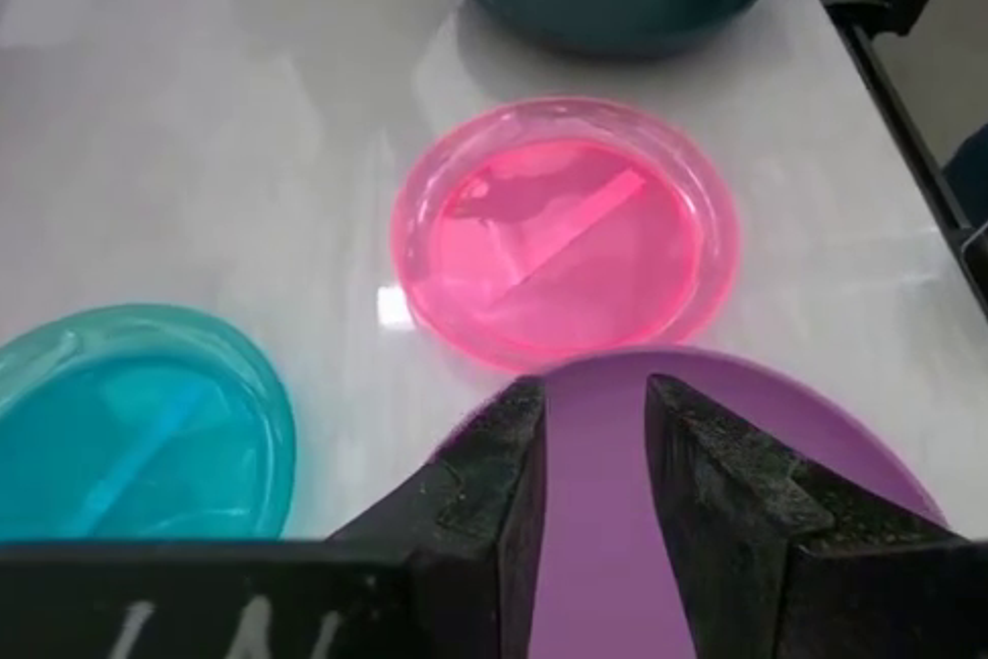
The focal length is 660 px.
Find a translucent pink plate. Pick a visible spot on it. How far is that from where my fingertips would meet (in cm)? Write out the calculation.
Where the fingertips would meet: pixel (598, 414), depth ≈ 11.0 cm
Translucent pink plate: pixel (566, 238), depth ≈ 31.2 cm
Forward = object depth − fingertip depth = 31.2 − 11.0 = 20.2 cm
Right of the fingertips ≈ 0.3 cm
Down from the fingertips ≈ -4.8 cm
Distance = √(forward² + right² + down²) = √(20.2² + 0.3² + (-4.8)²) = 20.8 cm
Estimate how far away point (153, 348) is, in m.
0.277
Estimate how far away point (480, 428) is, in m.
0.084
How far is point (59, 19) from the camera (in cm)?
39.7
